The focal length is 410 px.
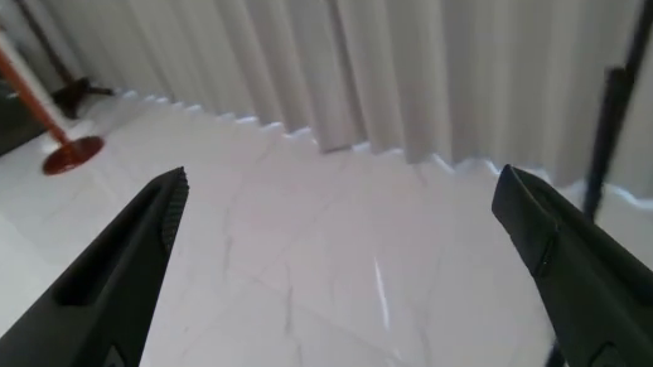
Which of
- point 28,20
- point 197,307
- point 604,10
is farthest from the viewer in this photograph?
point 28,20

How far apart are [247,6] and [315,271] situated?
1.09 m

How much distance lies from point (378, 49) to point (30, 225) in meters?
1.82

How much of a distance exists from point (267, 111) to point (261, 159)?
299 millimetres

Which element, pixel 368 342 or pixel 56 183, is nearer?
pixel 368 342

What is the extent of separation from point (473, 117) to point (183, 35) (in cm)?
151.3

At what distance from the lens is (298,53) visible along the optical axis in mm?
1568

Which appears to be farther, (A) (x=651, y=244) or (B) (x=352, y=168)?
(B) (x=352, y=168)

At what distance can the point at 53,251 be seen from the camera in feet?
5.53

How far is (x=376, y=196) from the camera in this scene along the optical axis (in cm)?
152.0

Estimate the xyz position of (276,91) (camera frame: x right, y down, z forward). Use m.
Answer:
(-0.226, -0.416, 1.846)

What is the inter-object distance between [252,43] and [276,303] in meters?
1.11

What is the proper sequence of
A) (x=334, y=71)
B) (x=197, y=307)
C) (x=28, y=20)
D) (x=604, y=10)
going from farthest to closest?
1. (x=28, y=20)
2. (x=334, y=71)
3. (x=197, y=307)
4. (x=604, y=10)

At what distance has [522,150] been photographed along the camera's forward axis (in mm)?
1394

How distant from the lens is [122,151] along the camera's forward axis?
7.318ft

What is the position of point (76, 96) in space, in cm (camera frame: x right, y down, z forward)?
(-186.2, -64.9, 292.8)

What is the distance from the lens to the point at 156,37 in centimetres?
220.4

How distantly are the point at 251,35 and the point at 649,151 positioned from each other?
1.45 meters

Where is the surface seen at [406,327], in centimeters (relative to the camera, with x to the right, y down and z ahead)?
(21.9, 39.5, 111.3)

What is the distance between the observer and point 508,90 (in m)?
1.28

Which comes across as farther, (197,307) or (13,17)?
(13,17)

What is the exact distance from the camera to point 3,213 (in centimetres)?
205.4

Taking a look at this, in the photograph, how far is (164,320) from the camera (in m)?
1.28
